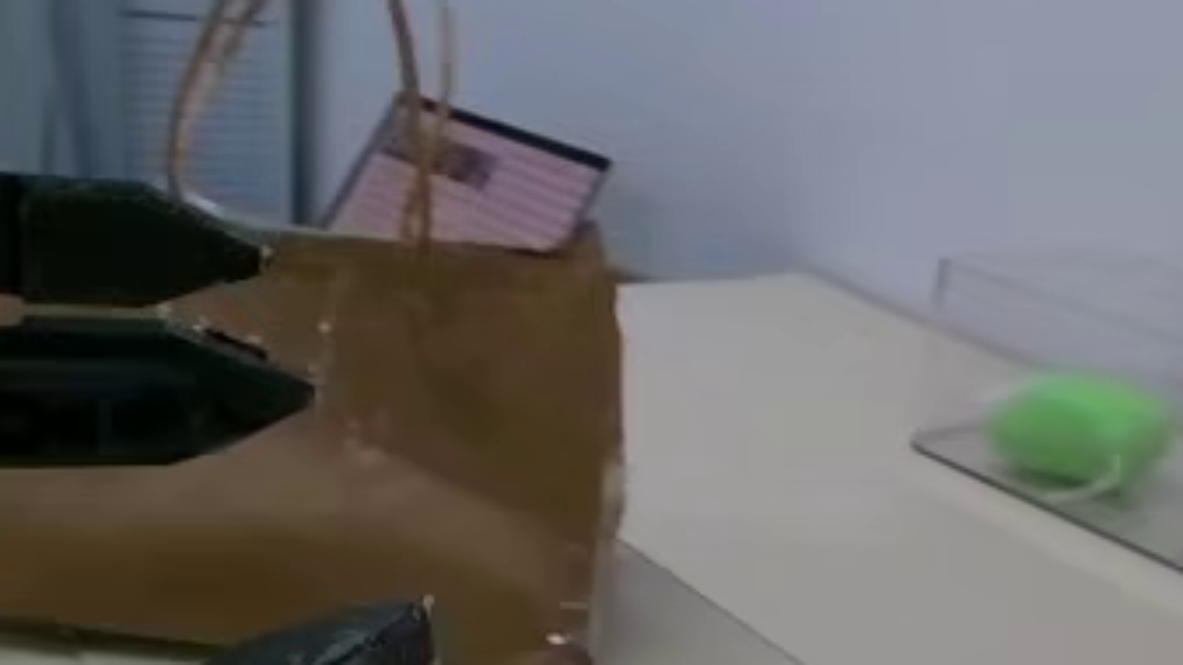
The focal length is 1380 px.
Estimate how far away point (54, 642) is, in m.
0.399
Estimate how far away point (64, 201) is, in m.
0.281
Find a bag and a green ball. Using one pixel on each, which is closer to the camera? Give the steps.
Bag: at (446, 474), depth ≈ 41.1 cm
Green ball: at (1076, 425), depth ≈ 63.1 cm
Depths: 41.1 < 63.1
Closer: bag
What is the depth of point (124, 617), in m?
0.400
